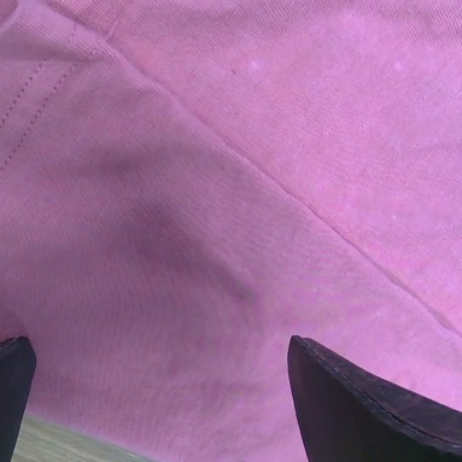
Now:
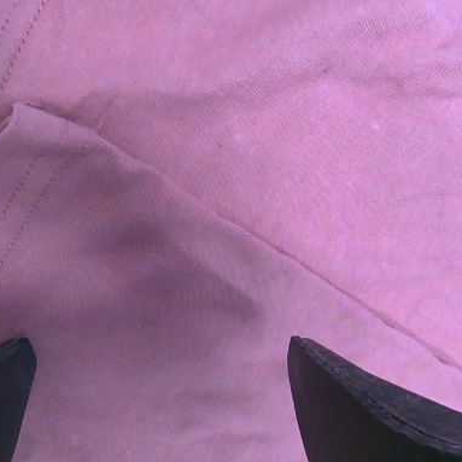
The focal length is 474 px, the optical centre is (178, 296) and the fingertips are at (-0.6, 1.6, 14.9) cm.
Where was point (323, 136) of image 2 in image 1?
[343, 72]
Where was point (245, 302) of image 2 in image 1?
[248, 243]
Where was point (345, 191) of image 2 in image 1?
[360, 134]
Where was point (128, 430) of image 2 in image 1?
[118, 366]
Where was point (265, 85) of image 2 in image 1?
[287, 7]
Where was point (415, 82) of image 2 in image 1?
[445, 21]
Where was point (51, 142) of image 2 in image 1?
[56, 44]
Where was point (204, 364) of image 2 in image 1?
[201, 306]
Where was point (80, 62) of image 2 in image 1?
out of view
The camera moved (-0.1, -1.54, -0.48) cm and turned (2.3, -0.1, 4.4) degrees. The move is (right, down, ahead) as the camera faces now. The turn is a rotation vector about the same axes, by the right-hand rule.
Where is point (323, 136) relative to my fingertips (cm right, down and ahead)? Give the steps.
Same point in image 1: (343, 72)
Lens distortion: small
Corrected for the turn = (343, 72) rotated by (-2.3, 0.1, -4.4) degrees = (324, 83)
Shift in y = 83 - 136 = -53 px
Pixels from centre = 83 - 296 = -213 px
Depth = (focal length × move down - pixels from centre × move ahead) / shift = (474 × (-1.54) - (-213) × (-0.48)) / (-53) = (-729.96 - 102.24) / (-53) = -832.2 / (-53) = 15.7 cm
Right of the camera = (x - centre x) × depth / focal length = (323 - 178) × 15.7 / 474 = 4.8 cm
Down from the camera = (y - centre y) × depth / focal length = (136 - 296) × 15.7 / 474 = -5.3 cm
Offset = (right, down, depth) - fingertips = (4.8, -5.3, 15.7) - (-0.6, 1.6, 14.9) = (5.4, -6.9, 0.8) cm
Between the fingers? no
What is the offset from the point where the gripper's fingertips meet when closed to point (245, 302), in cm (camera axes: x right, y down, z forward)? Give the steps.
Same point in image 1: (248, 243)
Lens distortion: small
Corrected for the turn = (248, 243) rotated by (-2.3, 0.1, -4.4) degrees = (245, 257)
Shift in y = 257 - 302 = -45 px
Pixels from centre = 257 - 296 = -39 px
Depth = (focal length × move down - pixels from centre × move ahead) / shift = (474 × (-1.54) - (-39) × (-0.48)) / (-45) = (-729.96 - 18.72) / (-45) = -748.68 / (-45) = 16.6 cm
Right of the camera = (x - centre x) × depth / focal length = (245 - 178) × 16.6 / 474 = 2.3 cm
Down from the camera = (y - centre y) × depth / focal length = (302 - 296) × 16.6 / 474 = 0.2 cm
Offset = (right, down, depth) - fingertips = (2.3, 0.2, 16.6) - (-0.6, 1.6, 14.9) = (2.9, -1.4, 1.7) cm
Between the fingers? no
